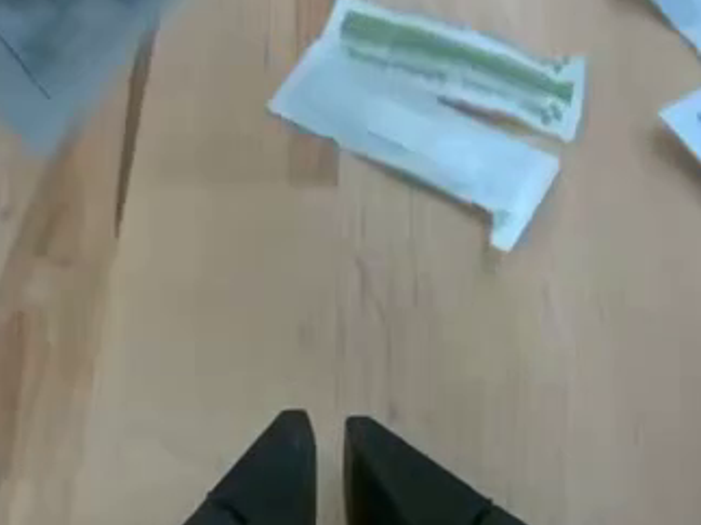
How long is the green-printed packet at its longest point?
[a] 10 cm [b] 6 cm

b

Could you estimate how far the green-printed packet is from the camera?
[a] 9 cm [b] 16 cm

b

